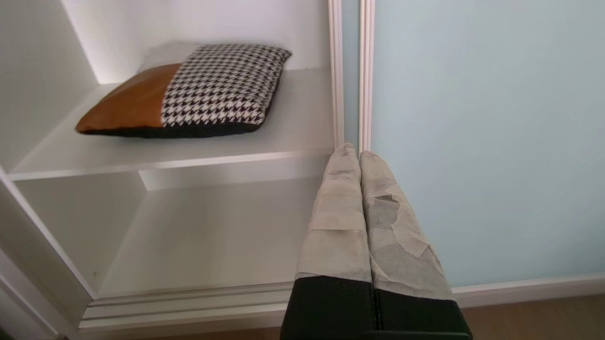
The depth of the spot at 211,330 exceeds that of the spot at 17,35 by 17.1 cm.
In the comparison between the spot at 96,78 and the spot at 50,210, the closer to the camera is the spot at 50,210.
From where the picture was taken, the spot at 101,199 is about 117.0 cm away.
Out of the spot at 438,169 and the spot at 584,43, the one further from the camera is the spot at 438,169.
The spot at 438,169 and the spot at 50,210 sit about 95.8 cm from each other.
